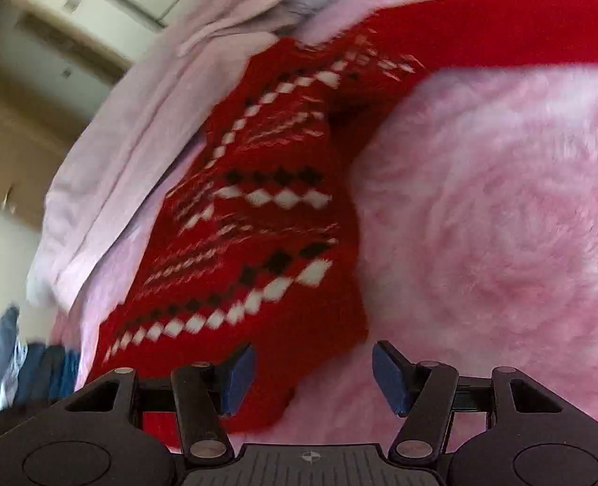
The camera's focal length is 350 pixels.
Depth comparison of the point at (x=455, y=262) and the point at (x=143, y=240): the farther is the point at (x=143, y=240).
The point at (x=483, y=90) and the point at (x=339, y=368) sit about 23 cm from each other.
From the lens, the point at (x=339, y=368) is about 20 cm away.
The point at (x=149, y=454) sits 5 cm from the camera.
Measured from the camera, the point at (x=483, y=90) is 22 cm away.
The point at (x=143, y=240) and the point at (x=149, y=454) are 59 cm apart.
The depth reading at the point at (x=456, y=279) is 18 cm.
